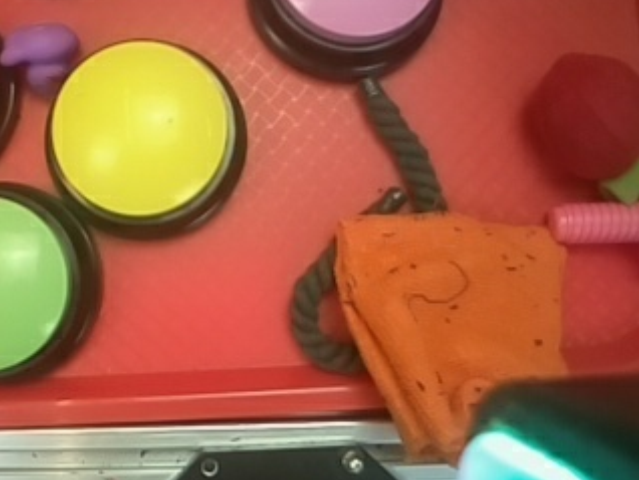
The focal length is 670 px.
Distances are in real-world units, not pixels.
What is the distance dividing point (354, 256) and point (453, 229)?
4.2 centimetres

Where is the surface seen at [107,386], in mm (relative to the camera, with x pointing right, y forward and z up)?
(-90, 276, -63)

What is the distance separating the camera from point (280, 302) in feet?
0.97

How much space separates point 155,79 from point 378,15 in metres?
0.09

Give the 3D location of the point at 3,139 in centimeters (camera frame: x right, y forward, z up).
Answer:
(-13.6, 27.3, 4.4)

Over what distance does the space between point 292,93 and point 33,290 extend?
14.2 centimetres

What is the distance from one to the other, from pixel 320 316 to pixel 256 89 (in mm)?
106

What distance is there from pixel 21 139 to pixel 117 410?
12.6cm

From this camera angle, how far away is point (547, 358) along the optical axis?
28.6 centimetres

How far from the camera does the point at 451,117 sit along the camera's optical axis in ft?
1.01

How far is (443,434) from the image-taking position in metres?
0.26

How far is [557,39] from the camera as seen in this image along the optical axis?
31.9cm

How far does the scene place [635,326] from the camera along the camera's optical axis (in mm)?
311

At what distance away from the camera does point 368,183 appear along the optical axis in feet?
0.99

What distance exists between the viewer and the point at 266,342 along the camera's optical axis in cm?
29.3

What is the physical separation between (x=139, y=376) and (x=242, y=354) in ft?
0.15

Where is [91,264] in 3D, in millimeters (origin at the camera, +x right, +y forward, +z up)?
(-95, 270, -10)

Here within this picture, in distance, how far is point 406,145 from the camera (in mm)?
295
